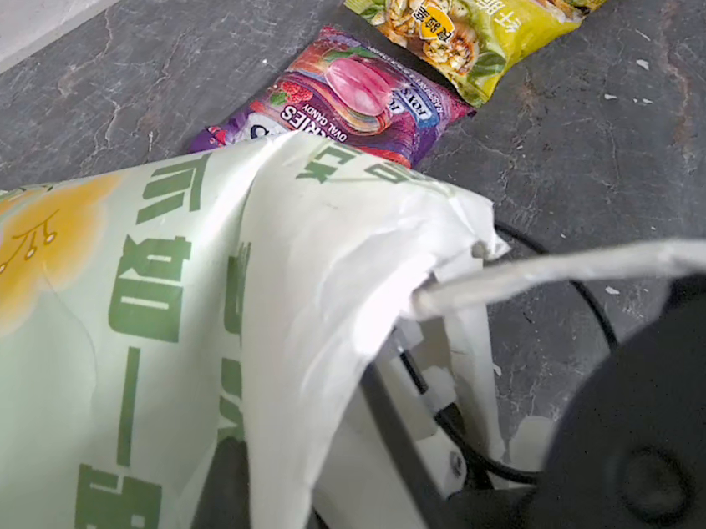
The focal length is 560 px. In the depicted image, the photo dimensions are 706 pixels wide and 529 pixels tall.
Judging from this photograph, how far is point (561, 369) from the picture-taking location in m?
0.336

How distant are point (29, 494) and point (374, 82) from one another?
322 millimetres

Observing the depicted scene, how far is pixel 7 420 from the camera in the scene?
118mm

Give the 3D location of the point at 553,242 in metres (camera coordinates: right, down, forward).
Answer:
(0.118, -0.016, 0.373)

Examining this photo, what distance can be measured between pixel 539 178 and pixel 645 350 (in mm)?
335

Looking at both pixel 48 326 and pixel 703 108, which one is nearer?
pixel 48 326

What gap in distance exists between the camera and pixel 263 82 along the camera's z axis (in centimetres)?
42.2

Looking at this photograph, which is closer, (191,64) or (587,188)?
(587,188)

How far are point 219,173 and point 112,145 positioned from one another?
0.302 meters

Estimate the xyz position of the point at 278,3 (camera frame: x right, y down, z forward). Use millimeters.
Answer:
(-66, -218, 468)

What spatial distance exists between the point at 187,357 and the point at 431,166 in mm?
303

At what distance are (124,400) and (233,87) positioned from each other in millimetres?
343

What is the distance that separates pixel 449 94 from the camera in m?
0.396

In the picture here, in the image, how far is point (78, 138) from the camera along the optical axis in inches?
15.15

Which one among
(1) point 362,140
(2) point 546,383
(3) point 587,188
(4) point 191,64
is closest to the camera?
(2) point 546,383

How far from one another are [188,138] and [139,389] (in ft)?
1.009

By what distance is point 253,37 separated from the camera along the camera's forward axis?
0.446m

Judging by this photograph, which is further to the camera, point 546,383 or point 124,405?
point 546,383

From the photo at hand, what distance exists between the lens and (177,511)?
110 millimetres

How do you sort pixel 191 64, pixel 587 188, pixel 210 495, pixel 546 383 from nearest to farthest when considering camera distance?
pixel 210 495, pixel 546 383, pixel 587 188, pixel 191 64

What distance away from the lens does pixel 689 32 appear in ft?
1.551

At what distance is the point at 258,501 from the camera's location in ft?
0.264

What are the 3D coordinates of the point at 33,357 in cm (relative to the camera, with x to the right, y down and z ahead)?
(-7.2, 2.0, 12.1)
